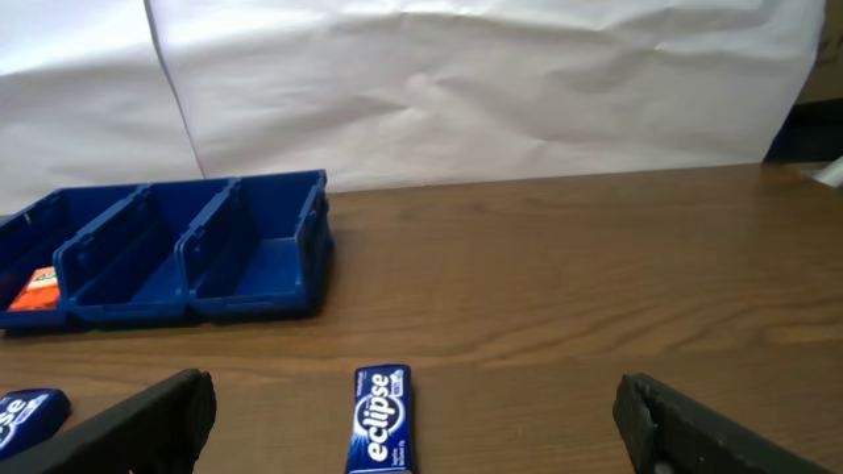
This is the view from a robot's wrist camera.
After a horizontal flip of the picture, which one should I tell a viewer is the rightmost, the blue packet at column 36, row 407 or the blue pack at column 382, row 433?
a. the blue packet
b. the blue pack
a.
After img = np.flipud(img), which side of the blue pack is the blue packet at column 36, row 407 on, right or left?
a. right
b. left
b.
